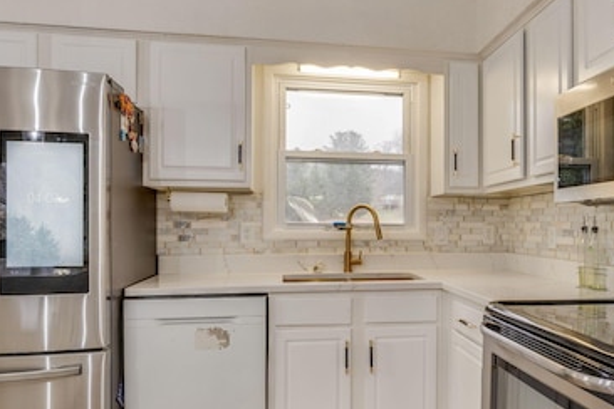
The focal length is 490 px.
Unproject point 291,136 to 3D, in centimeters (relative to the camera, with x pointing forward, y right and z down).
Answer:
(305, -8, -40)

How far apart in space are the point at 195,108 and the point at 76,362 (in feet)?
4.36

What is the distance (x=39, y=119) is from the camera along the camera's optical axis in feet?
6.93

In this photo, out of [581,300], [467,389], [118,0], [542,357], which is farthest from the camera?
[118,0]

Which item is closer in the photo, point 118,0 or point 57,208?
point 57,208

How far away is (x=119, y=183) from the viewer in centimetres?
232

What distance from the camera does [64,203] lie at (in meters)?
2.12

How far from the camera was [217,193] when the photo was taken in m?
2.81

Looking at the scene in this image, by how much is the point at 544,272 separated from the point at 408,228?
85 centimetres

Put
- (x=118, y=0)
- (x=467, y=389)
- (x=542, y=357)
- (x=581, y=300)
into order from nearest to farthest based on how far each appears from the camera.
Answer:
(x=542, y=357) < (x=581, y=300) < (x=467, y=389) < (x=118, y=0)

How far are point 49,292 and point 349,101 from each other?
6.25 feet

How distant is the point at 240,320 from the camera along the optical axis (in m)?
2.37

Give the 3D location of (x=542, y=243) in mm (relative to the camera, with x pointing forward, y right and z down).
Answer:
(2545, 1290, 215)

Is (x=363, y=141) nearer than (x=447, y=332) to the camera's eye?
No

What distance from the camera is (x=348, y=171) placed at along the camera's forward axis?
3059 millimetres

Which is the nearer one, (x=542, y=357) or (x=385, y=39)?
(x=542, y=357)

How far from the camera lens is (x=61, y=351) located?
6.86 ft

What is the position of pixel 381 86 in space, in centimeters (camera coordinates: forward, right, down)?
(307, 48, -73)

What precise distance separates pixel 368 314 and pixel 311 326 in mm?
283

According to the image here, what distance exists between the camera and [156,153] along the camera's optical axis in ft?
8.71

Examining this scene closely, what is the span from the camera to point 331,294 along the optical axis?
2.39 metres

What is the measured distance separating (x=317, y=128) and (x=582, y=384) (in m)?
2.25

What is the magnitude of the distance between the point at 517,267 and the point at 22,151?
252cm
